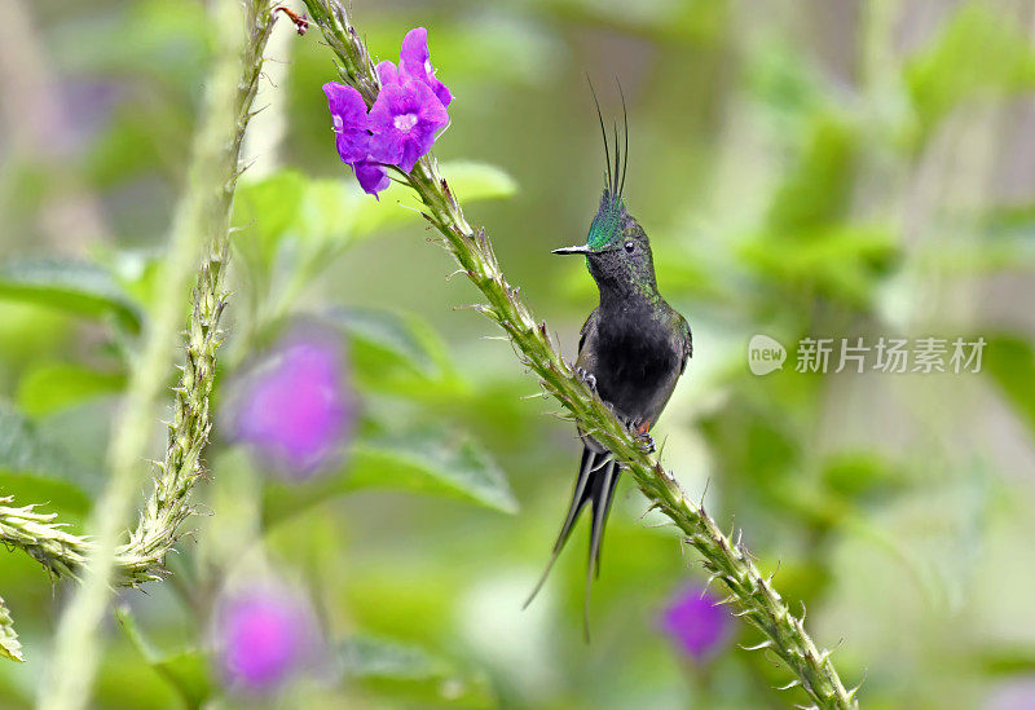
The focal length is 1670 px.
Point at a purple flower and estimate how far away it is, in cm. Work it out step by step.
Pixel: (295, 405)
Opposite edges: (278, 470), (316, 331)
Size in the image = √((316 - 278)² + (470 - 331)²) = 144 px
True size ≈ 3.3 cm
Distance = focal length · true size / size in the image = 1670 · 3.3 / 144 = 38.3 cm
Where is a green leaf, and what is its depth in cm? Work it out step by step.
Pixel: (404, 473)
Opposite edges: (267, 486), (497, 466)
Size in the image = √((497 - 267)² + (486 - 466)²) = 231 px
True size ≈ 5.0 cm
Distance = focal length · true size / size in the image = 1670 · 5.0 / 231 = 36.1 cm
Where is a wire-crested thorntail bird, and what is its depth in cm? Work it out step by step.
Pixel: (619, 351)
Opposite edges: (588, 638), (622, 98)
Size in the image = √((622 - 588)² + (638 - 98)²) = 541 px
True size ≈ 10.3 cm
Distance = focal length · true size / size in the image = 1670 · 10.3 / 541 = 31.8 cm
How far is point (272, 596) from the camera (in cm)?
38.5
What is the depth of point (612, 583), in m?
0.458
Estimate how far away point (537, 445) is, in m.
0.514
